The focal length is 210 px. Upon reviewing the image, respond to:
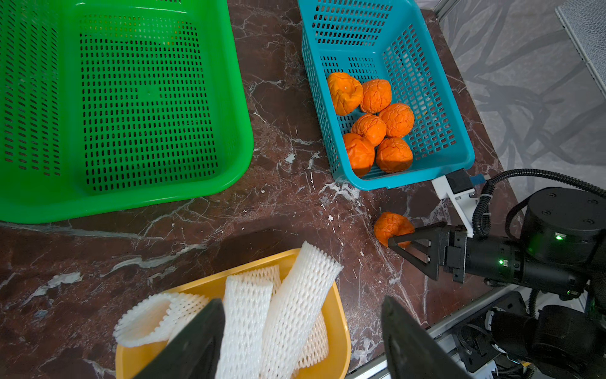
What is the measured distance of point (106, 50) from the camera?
32.9 cm

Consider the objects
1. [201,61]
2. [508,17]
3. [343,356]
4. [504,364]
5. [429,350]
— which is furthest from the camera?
[508,17]

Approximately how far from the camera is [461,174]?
12.25 inches

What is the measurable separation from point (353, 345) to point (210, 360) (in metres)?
0.326

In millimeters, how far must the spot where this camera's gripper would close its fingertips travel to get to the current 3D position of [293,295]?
158

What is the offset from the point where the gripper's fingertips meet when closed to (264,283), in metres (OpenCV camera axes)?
(-0.041, 0.050, 0.143)

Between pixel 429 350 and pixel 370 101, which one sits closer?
pixel 429 350

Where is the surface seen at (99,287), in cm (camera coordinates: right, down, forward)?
(-25.4, 11.6, 26.6)

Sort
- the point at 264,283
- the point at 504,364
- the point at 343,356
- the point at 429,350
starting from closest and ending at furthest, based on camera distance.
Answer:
the point at 429,350, the point at 264,283, the point at 343,356, the point at 504,364

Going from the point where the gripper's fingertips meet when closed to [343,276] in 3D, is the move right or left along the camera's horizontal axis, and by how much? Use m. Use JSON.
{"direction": "right", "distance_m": 0.071}

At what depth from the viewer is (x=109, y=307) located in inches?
10.39

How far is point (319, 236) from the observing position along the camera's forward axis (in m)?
0.364

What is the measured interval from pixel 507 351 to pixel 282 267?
421 mm

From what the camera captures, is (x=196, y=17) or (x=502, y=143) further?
(x=502, y=143)

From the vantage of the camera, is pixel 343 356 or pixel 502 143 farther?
pixel 502 143

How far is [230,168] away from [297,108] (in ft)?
0.709

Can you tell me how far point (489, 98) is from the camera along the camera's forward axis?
2.031ft

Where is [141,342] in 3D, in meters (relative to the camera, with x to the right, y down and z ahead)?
(-0.144, 0.129, 0.190)

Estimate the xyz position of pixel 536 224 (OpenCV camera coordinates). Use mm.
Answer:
(250, 36, 225)

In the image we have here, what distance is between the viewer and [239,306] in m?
0.217

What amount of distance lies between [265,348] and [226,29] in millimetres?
378

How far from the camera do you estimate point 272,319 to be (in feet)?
0.798

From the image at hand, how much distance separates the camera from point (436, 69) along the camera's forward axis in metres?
0.399

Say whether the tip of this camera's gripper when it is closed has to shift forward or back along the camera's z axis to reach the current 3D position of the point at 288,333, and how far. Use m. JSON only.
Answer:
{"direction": "forward", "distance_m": 0.136}

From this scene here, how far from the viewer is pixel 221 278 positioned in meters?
0.253

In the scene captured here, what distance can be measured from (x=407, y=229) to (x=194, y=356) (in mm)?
362

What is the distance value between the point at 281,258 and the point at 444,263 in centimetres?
22.3
